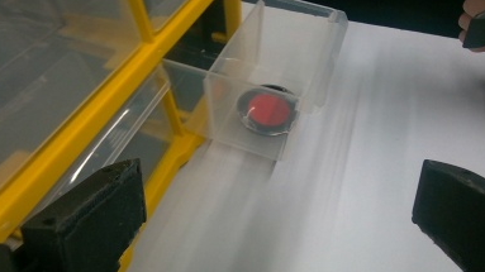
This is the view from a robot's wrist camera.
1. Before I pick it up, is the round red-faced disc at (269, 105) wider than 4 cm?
No.
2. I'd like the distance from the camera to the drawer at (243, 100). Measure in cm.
Roughly 19.1 cm.
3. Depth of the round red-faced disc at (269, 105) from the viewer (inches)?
Roughly 7.4 in.
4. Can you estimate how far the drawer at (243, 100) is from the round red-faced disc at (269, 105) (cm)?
Roughly 1.8 cm.
